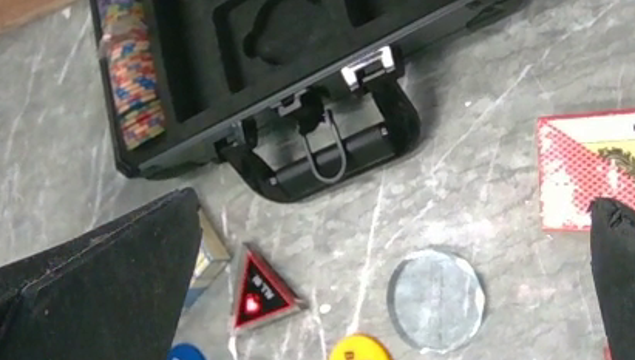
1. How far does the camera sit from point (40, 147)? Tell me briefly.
I'd say 0.674 m.
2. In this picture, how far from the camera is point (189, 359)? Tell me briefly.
It's about 0.542 m away.
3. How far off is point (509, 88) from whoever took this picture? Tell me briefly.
Maybe 0.403 m.
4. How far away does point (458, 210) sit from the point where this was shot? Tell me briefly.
The depth is 0.420 m.
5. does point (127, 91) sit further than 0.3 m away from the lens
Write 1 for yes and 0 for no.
1
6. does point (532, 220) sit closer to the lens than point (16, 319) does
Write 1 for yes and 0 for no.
0
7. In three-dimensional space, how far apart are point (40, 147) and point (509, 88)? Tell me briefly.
About 0.465 m, straight-line.
